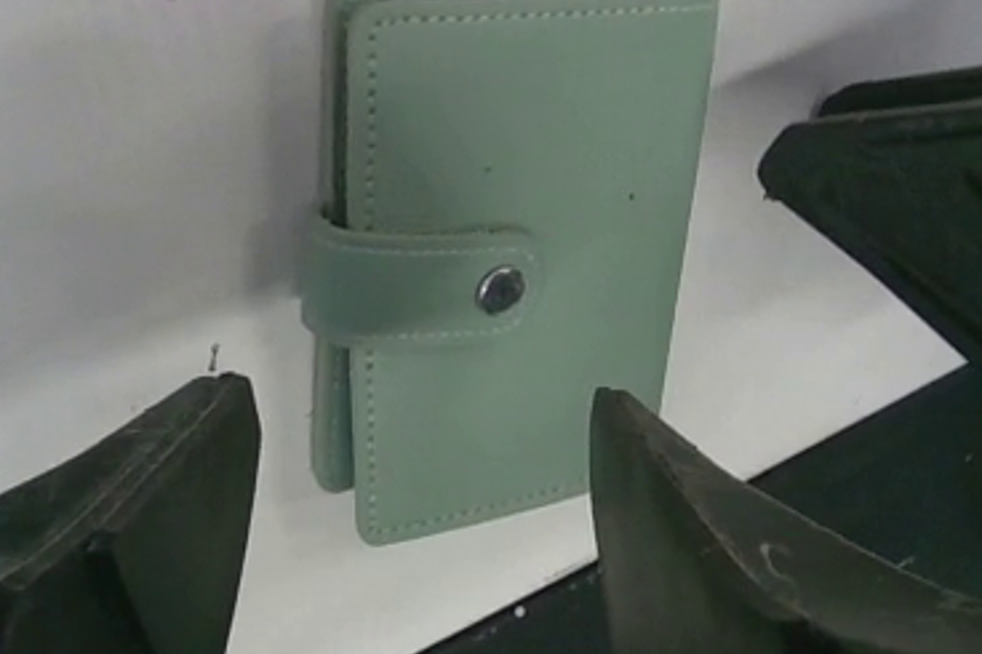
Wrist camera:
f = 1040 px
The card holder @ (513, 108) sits 18.2 cm from the camera.
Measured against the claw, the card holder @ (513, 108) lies right.
